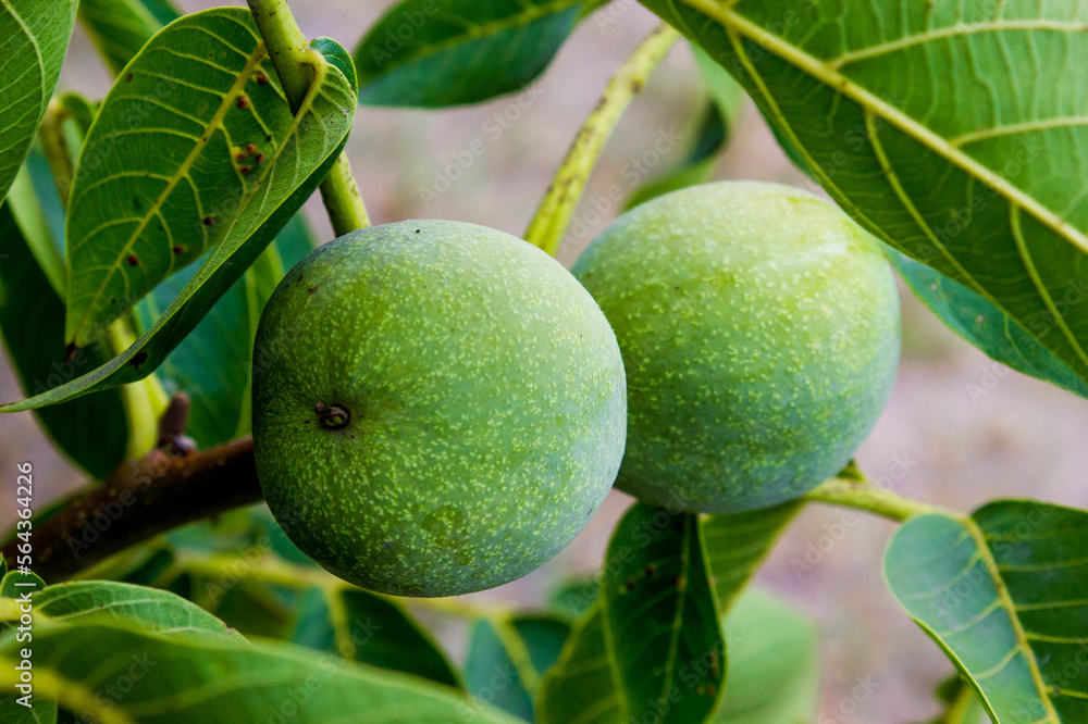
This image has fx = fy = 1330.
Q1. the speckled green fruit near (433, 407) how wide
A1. 1.8 inches.

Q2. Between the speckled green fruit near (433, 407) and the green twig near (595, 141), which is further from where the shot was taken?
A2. The green twig.

